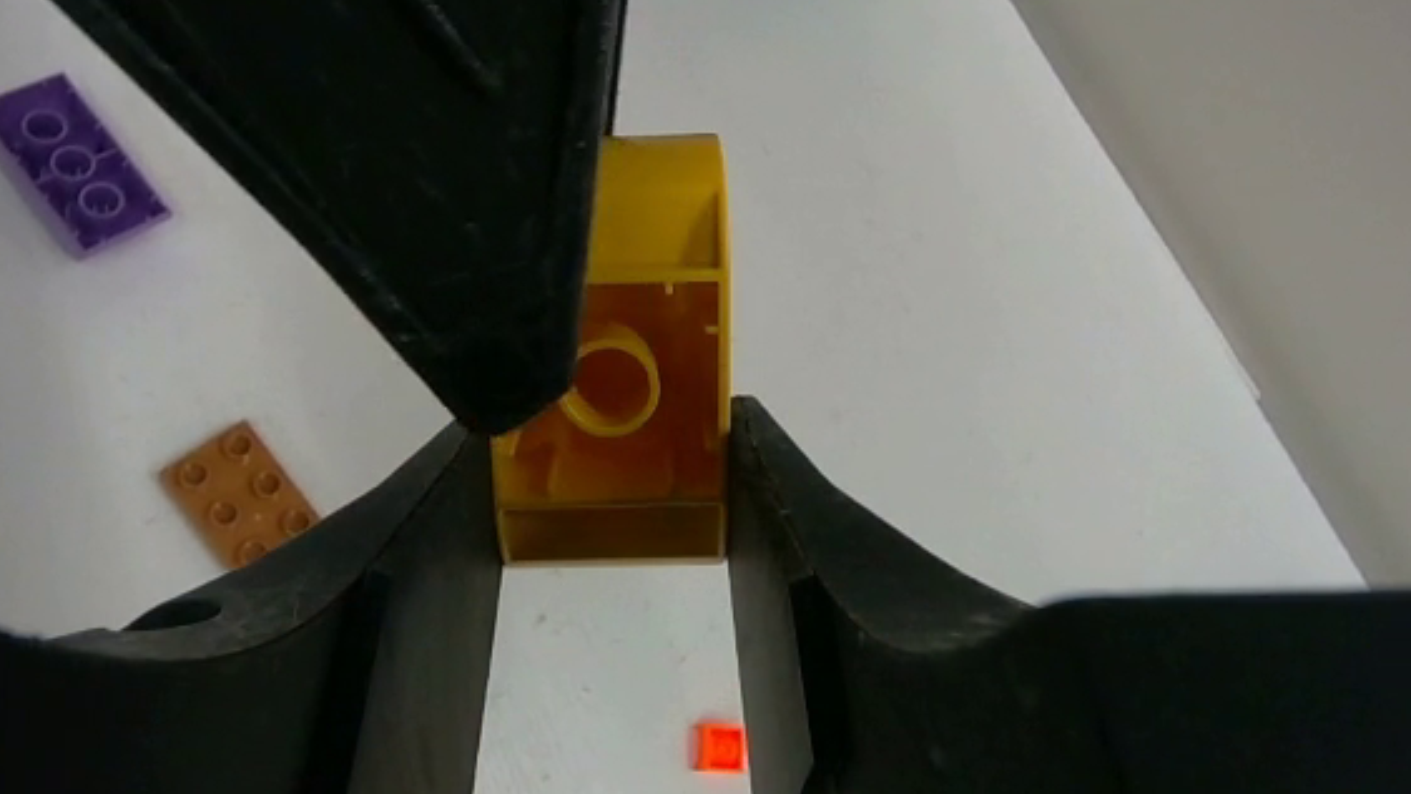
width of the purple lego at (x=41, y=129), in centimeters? 3.3 cm
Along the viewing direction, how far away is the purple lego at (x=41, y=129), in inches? 13.2 in
